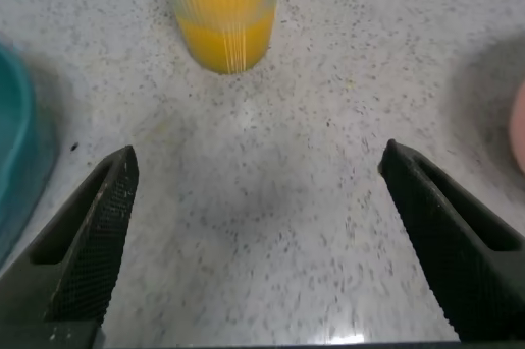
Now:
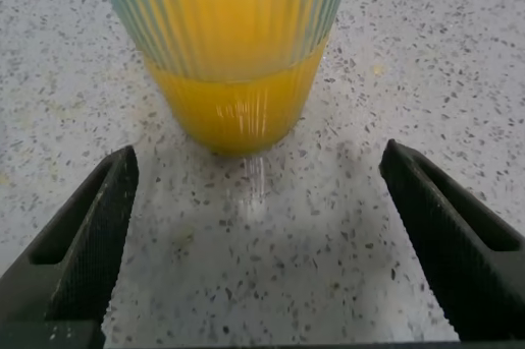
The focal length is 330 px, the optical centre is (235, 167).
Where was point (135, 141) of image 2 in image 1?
[171, 75]
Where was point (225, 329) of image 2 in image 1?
[243, 165]
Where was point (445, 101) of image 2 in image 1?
[355, 27]
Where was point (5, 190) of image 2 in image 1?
[98, 115]
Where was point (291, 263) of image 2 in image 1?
[273, 129]
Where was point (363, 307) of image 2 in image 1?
[313, 145]
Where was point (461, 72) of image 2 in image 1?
[364, 8]
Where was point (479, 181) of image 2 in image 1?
[373, 72]
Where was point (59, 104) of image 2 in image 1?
[116, 59]
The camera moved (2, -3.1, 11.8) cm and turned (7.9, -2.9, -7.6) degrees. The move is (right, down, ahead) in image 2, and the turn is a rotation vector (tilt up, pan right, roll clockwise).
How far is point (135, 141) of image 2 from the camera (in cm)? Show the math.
Match in image 1: (171, 75)
Lens distortion: small
With the camera's turn undone = (171, 75) rotated by (-7.9, 2.9, 7.6) degrees = (199, 117)
Shift in x = 199 - 135 = 64 px
Pixels from centre = 199 - 235 = -36 px
Depth = (focal length * move right - pixels from centre * move ahead) / shift = (330 * 2 - (-36) * 11.8) / 64 = (660 - (-424.8)) / 64 = 1084.8 / 64 = 16.9 cm
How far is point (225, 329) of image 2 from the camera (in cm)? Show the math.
Match in image 1: (243, 165)
Lens distortion: small
With the camera's turn undone = (243, 165) rotated by (-7.9, 2.9, 7.6) degrees = (257, 213)
Shift in y = 213 - 329 = -116 px
Pixels from centre = 213 - 167 = 46 px
Depth = (focal length * move down - pixels from centre * move ahead) / shift = (330 * (-3.1) - 46 * 11.8) / (-116) = (-1023 - 542.8) / (-116) = -1565.8 / (-116) = 13.5 cm
